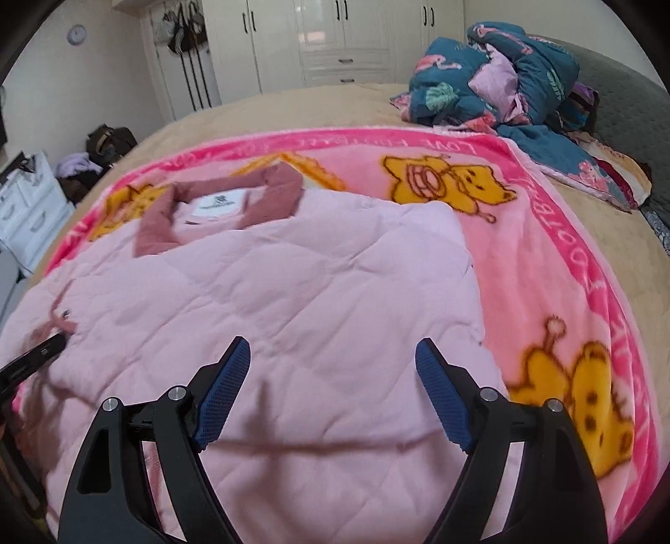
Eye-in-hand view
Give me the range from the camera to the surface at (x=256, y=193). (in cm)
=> 32.0
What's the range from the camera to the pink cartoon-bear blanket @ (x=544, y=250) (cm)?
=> 24.4
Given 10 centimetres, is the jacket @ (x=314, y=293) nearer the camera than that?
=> no
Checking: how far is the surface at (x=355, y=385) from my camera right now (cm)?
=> 13.4
